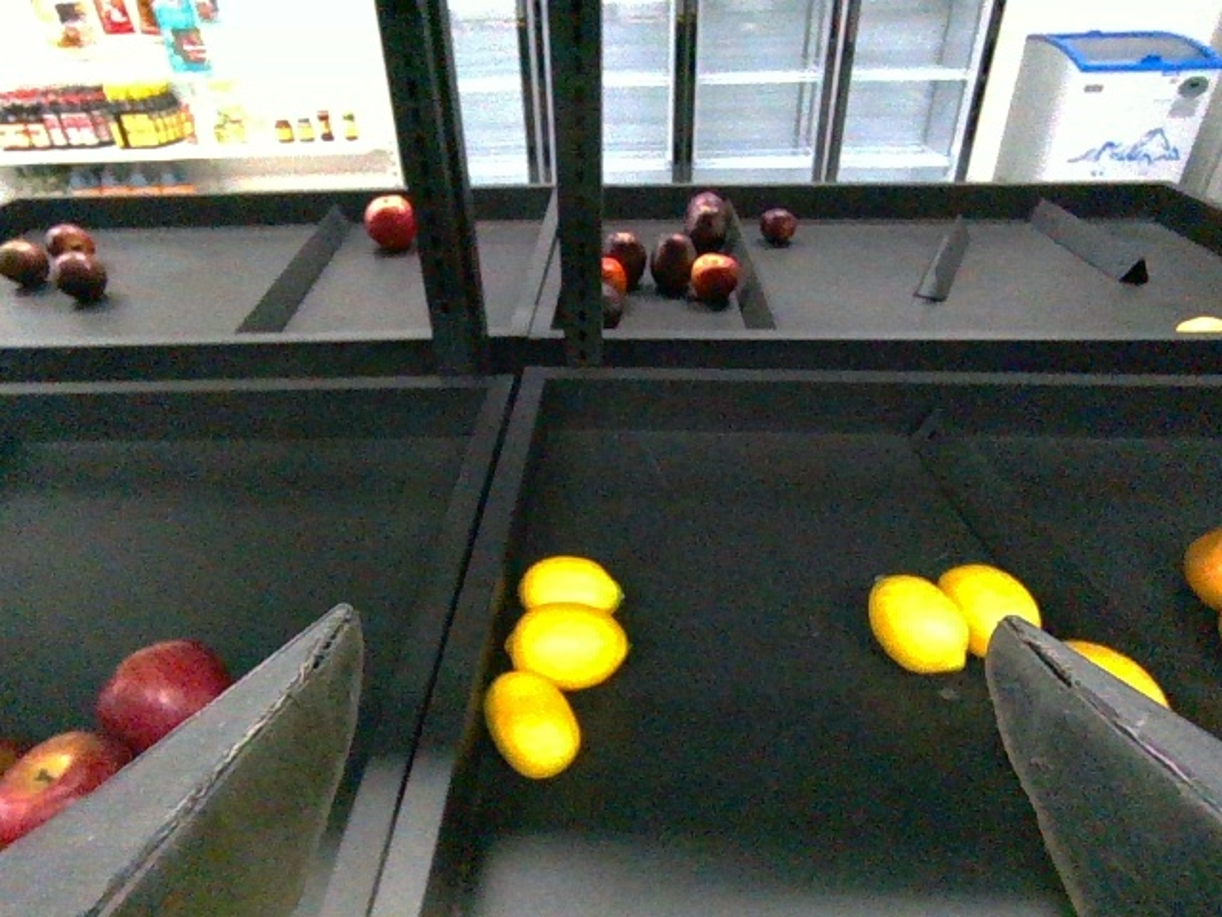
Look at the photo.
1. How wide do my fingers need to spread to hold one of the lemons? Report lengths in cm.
8.4 cm
